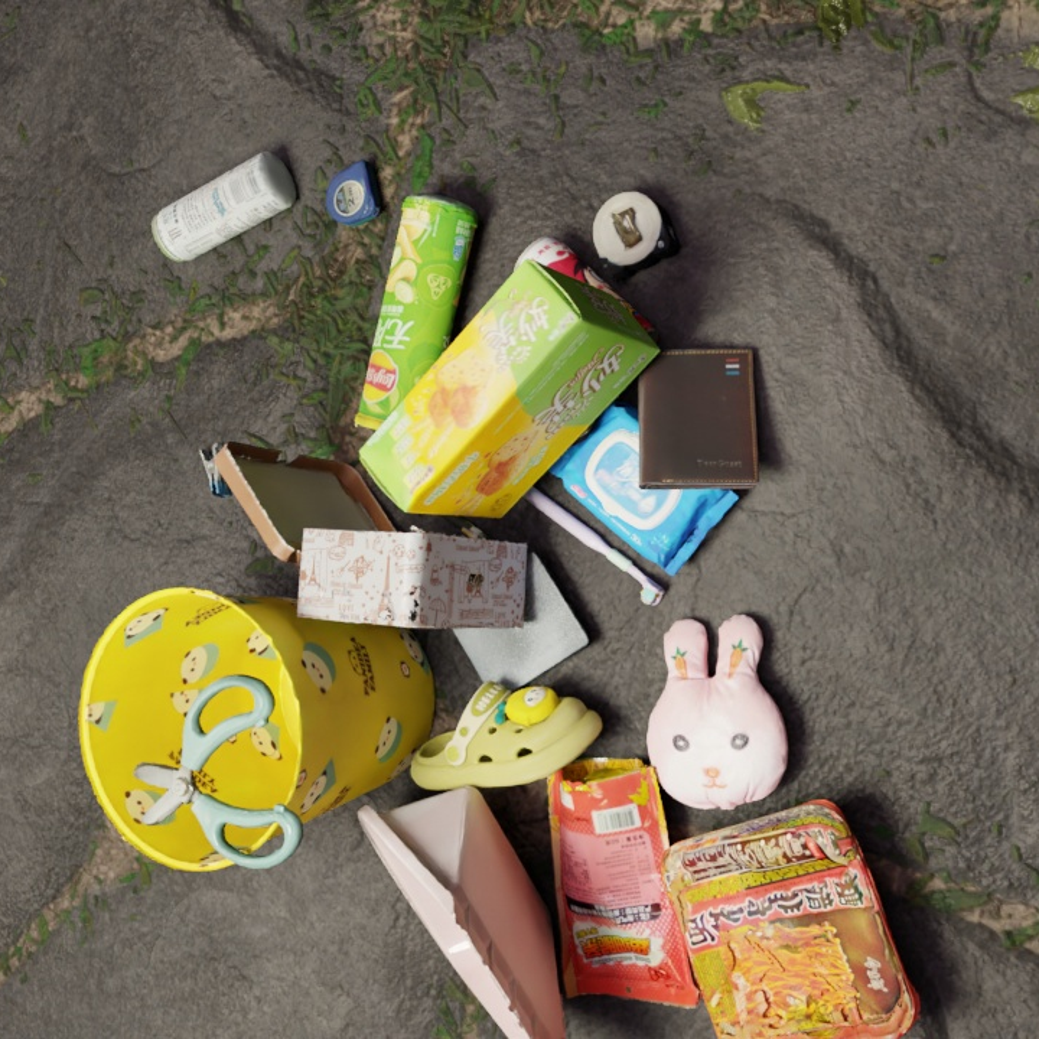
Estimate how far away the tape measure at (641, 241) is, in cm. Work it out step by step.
Edge pixels: (596, 254), (667, 217)
Physical size ≈ 7.0 cm
Size in pixels = √((667 - 596)² + (254 - 217)²) = 80 px
Focal length ≈ 1320 px
Depth = focal length × physical size / size in pixels = 1320 × 7.0 / 80 = 115.5 cm
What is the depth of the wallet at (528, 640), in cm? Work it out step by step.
Edge pixels: (468, 658), (564, 597)
Physical size ≈ 10.3 cm
Size in pixels = √((564 - 468)² + (658 - 597)²) = 114 px
Depth = focal length × physical size / size in pixels = 1320 × 10.3 / 114 = 119.3 cm
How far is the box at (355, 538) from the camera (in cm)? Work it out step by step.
Edge pixels: (211, 491), (528, 550)
Physical size ≈ 28.2 cm
Size in pixels = √((528 - 211)² + (550 - 491)²) = 322 px
Depth = focal length × physical size / size in pixels = 1320 × 28.2 / 322 = 115.6 cm
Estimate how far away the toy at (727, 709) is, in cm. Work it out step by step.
Edge pixels: (732, 615), (732, 810)
Physical size ≈ 16.2 cm
Size in pixels = 810 - 615 = 195 px
Depth = focal length × physical size / size in pixels = 1320 × 16.2 / 195 = 109.7 cm
